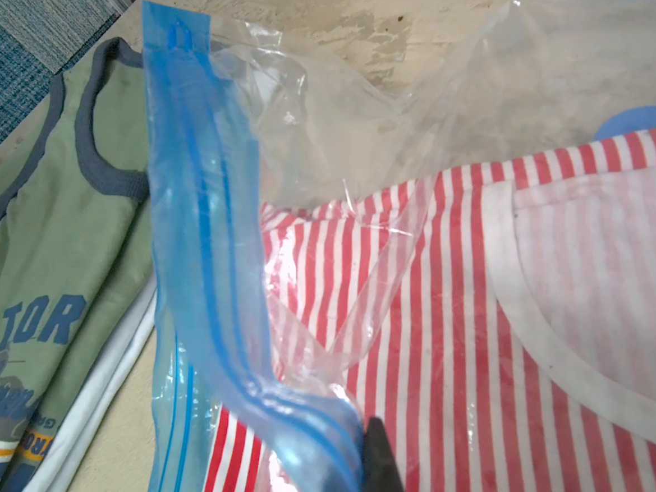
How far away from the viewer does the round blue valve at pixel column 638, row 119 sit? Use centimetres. 17.6cm
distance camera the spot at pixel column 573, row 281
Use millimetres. 143mm
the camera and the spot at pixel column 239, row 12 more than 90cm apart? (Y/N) N
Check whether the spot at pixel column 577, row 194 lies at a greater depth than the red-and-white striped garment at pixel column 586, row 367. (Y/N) Y
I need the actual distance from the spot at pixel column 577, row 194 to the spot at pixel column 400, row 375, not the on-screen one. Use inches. 4.2in
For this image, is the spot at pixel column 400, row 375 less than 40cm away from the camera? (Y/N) Y
